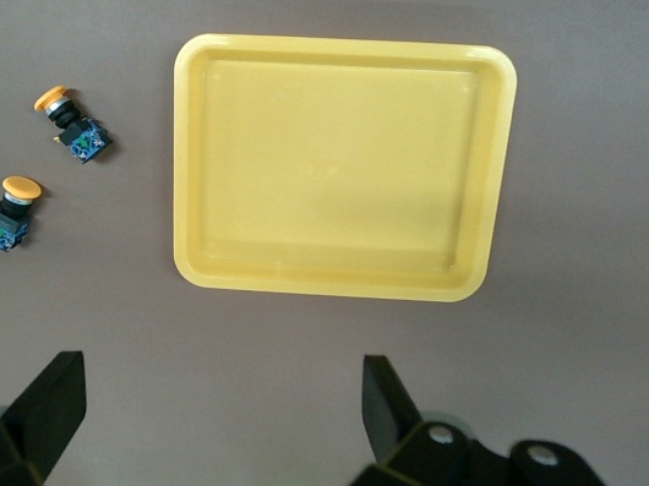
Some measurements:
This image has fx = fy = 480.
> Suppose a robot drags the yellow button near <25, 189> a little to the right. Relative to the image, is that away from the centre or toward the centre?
toward the centre
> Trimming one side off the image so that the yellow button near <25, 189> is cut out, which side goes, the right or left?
left
